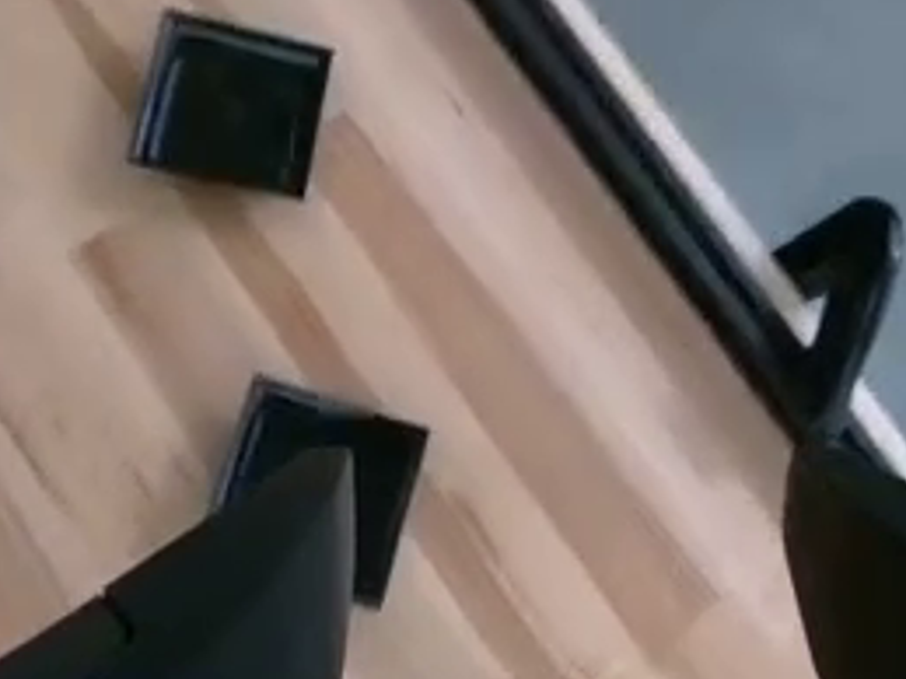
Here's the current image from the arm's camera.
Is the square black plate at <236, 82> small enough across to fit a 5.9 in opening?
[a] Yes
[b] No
[a] Yes
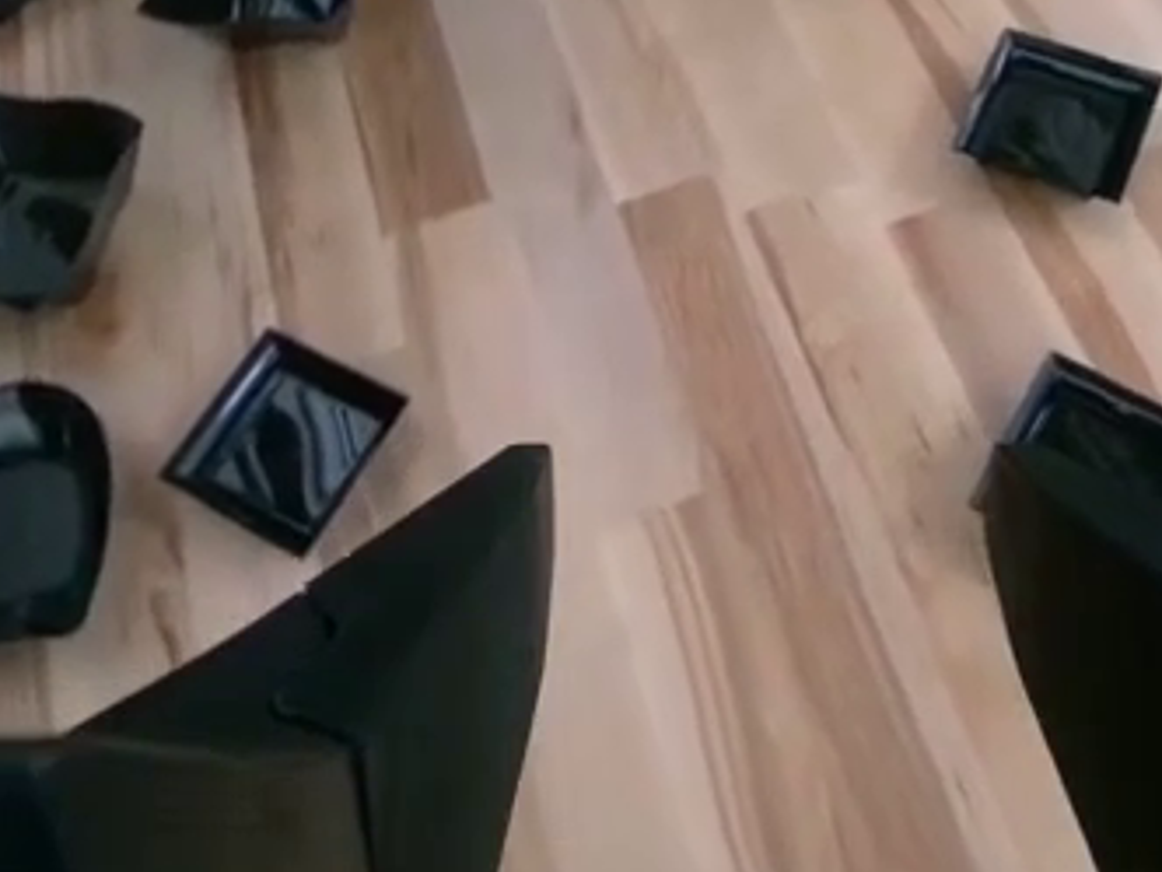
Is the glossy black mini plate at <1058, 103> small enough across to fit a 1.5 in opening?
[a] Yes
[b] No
[b] No
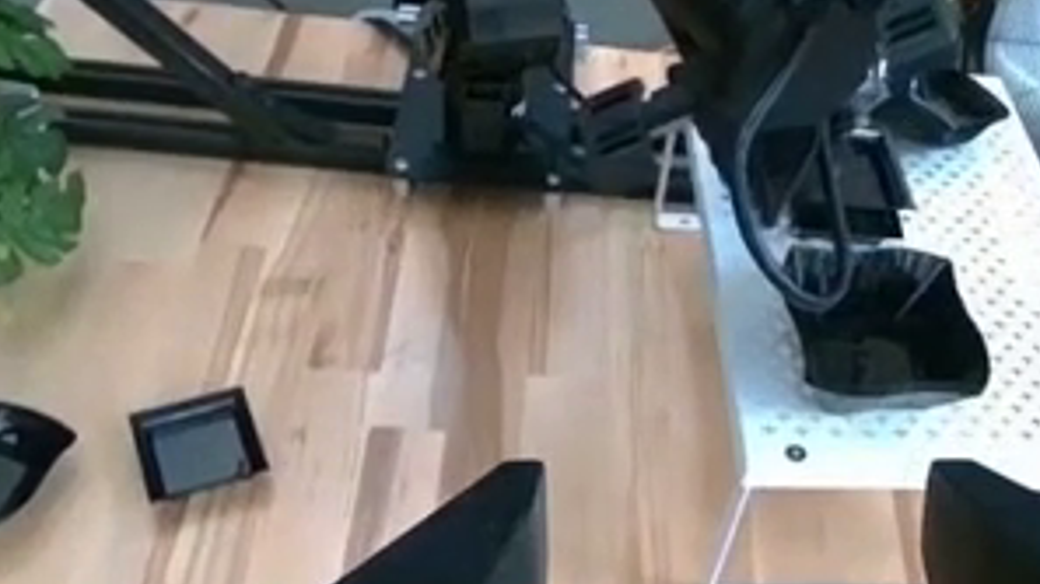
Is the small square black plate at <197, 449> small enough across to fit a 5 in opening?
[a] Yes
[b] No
[a] Yes
